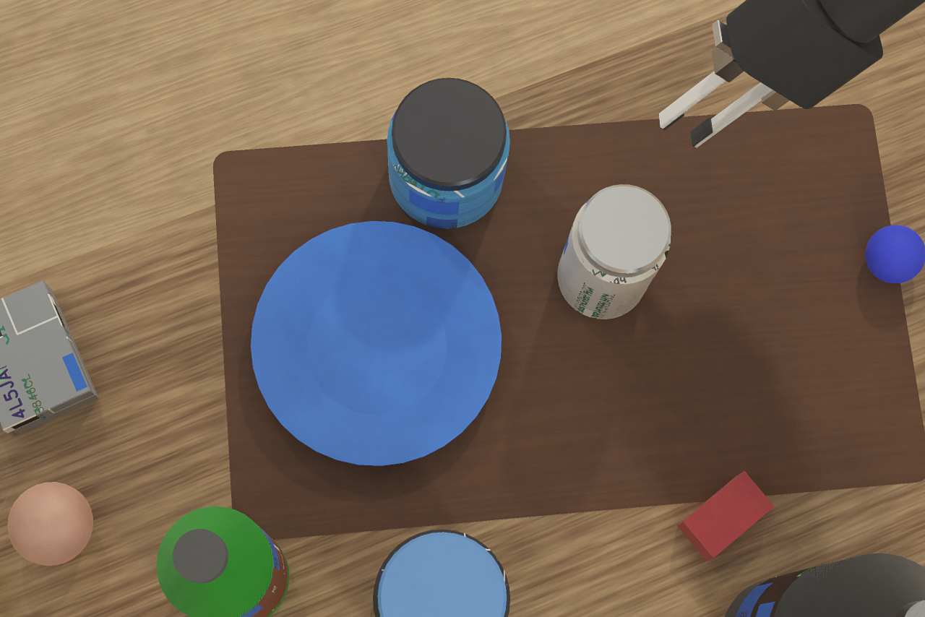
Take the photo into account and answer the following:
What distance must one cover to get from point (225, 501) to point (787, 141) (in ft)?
1.633

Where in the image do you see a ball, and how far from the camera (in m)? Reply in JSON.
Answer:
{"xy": [895, 254], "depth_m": 1.081}

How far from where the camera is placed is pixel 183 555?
0.849 m

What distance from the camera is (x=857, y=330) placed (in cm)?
110.9

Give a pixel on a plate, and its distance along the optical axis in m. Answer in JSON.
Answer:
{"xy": [376, 343], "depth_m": 1.091}

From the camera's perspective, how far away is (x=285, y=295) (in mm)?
1085

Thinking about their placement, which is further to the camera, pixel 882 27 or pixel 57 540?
pixel 57 540

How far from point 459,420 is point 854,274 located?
31.7 cm

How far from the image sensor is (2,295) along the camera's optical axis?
3.590ft

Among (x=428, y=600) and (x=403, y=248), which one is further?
(x=403, y=248)

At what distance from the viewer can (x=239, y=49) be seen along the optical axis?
6.672 ft

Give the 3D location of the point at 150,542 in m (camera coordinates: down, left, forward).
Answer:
(0.164, 0.219, 1.057)

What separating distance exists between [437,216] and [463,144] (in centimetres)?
7.3

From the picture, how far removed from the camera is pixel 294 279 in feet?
3.569

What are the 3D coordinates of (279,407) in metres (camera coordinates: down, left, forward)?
(0.070, 0.130, 1.062)

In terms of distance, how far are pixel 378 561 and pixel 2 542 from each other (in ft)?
0.865

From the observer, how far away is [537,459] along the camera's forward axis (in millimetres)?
1079

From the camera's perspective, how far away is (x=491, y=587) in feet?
3.000

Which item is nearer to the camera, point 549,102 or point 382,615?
point 382,615
